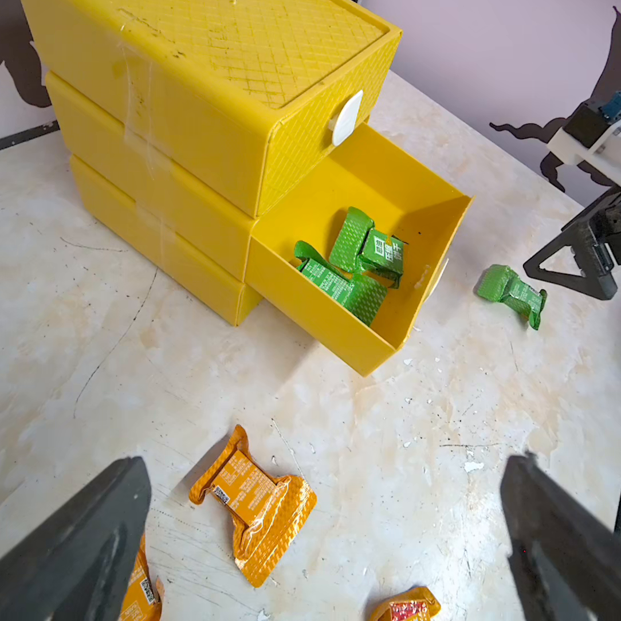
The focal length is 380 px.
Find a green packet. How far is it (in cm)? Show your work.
Position in the image: (359, 293)
Edge pixels: (295, 255), (379, 308)
Apparent size = sqrt((379 - 295)^2 + (308 - 255)^2) = 99 px
True size ≈ 8.1 cm
Distance from the camera = focal length * true size / apparent size = 380 * 8.1 / 99 = 31.1 cm
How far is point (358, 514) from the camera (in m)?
0.313
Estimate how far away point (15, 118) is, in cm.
45.4
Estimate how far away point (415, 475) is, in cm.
34.0
